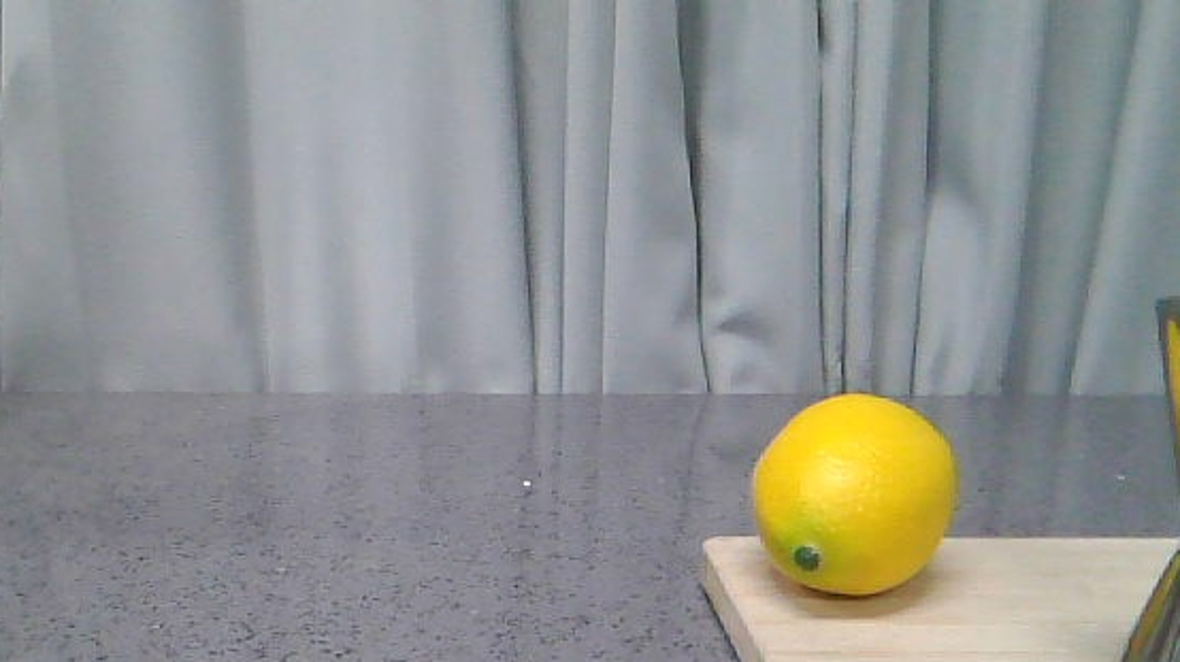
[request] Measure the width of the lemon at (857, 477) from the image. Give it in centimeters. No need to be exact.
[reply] 6 centimeters
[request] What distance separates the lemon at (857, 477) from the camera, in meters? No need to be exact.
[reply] 0.34 meters
